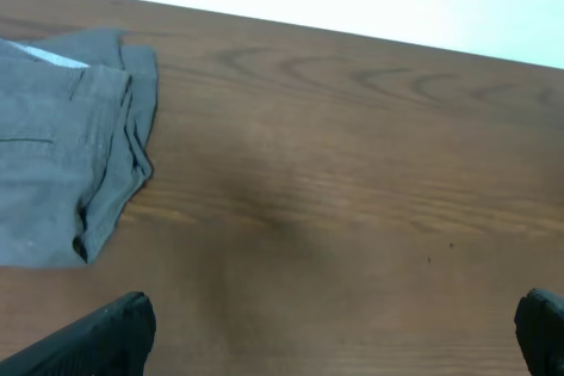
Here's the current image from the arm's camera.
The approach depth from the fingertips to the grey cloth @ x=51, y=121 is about 30.8 centimeters.
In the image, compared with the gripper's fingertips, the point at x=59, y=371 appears lower.
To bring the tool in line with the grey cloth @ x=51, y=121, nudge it left.
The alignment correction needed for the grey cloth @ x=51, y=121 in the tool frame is 29.4 centimeters to the left and 5.3 centimeters down.
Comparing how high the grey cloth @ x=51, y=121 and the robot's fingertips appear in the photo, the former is higher.
